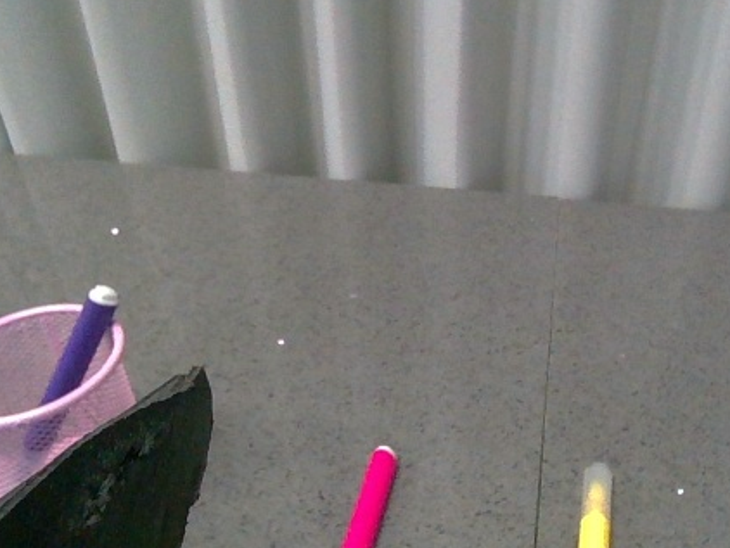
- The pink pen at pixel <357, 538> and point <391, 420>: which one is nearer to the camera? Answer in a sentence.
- Measured from the camera, the closer of the pink pen at pixel <357, 538> and point <391, 420> is the pink pen at pixel <357, 538>.
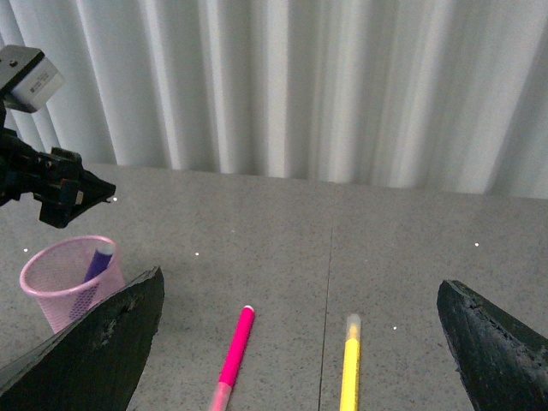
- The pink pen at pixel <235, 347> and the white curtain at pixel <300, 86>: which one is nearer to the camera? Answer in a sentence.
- Measured from the camera, the closer of the pink pen at pixel <235, 347> and the white curtain at pixel <300, 86> is the pink pen.
